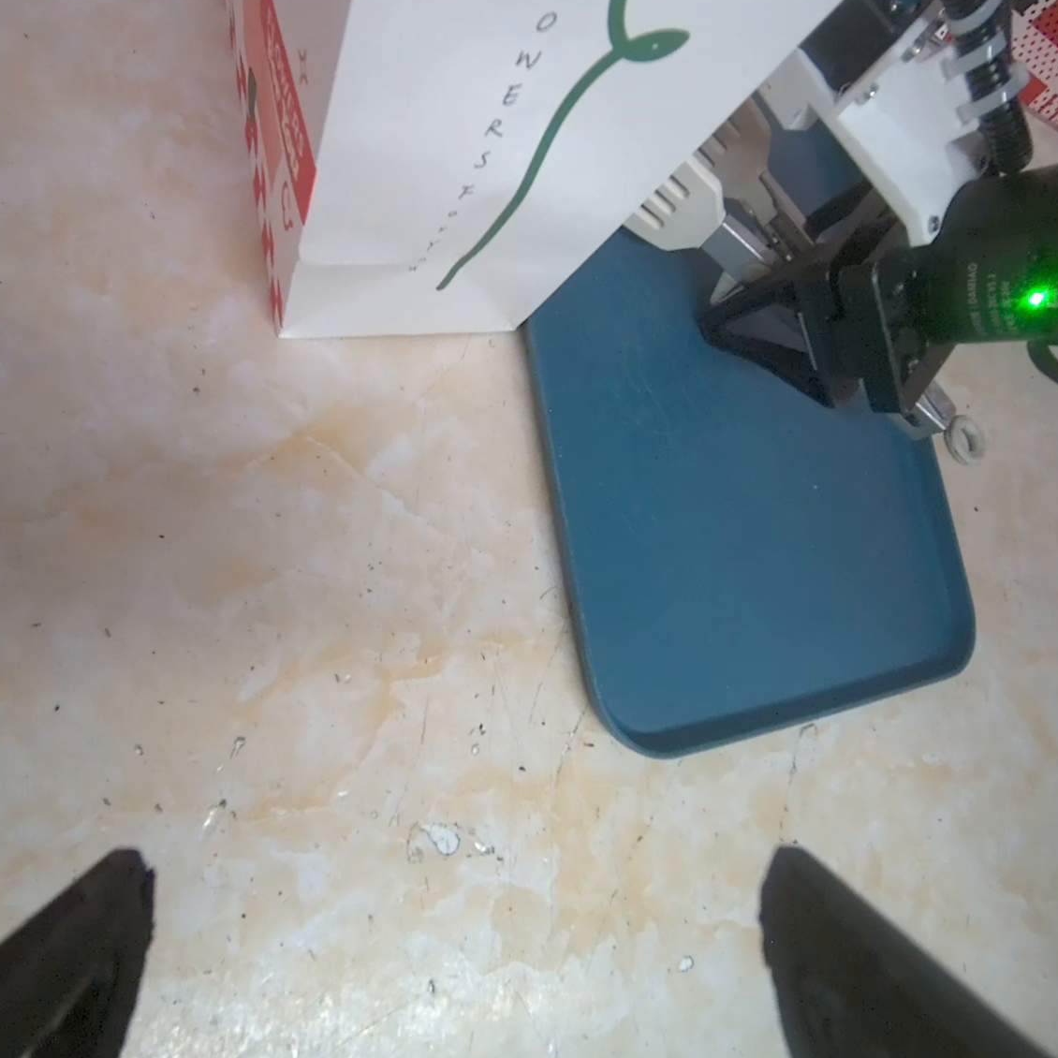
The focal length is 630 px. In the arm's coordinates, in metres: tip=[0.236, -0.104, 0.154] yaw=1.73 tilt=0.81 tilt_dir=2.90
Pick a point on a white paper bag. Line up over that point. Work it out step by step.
White paper bag: pixel (470, 115)
Going straight down, the gripper lands at: (294, 786)
Offset right in the image: about 0.016 m
Offset up in the image: about 0.162 m
Image right, in the arm's axes = (cos(yaw), sin(yaw)) = (cos(1.73), sin(1.73)) = (-0.159, 0.987)
Image up, in the arm's axes = (-sin(yaw), cos(yaw)) = (-0.987, -0.159)
Move = offset right * image right + offset up * image up = 0.016 * (-0.159, 0.987) + 0.162 * (-0.987, -0.159) = (-0.162, -0.010) m
New position = tip + move = (0.236, -0.104) + (-0.162, -0.010) = (0.074, -0.114) m
Length of the move = sqrt((-0.162)^2 + (-0.010)^2) = 0.162 m
Already lined up (within 0.02 m)? 0.162 >= 0.02, so no
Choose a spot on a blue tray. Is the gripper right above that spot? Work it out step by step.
Blue tray: pixel (770, 598)
Going straight down, the gripper lands at: (294, 786)
Offset right in the image: about 0.233 m
Offset up in the image: about 0.074 m
Image right, in the arm's axes = (cos(yaw), sin(yaw)) = (cos(1.73), sin(1.73)) = (-0.159, 0.987)
Image up, in the arm's axes = (-sin(yaw), cos(yaw)) = (-0.987, -0.159)
Move = offset right * image right + offset up * image up = 0.233 * (-0.159, 0.987) + 0.074 * (-0.987, -0.159) = (-0.110, 0.218) m
New position = tip + move = (0.236, -0.104) + (-0.110, 0.218) = (0.126, 0.114) m
Length of the move = sqrt((-0.110)^2 + 0.218^2) = 0.244 m
Lined up (within 0.02 m)? 0.244 >= 0.02, so no
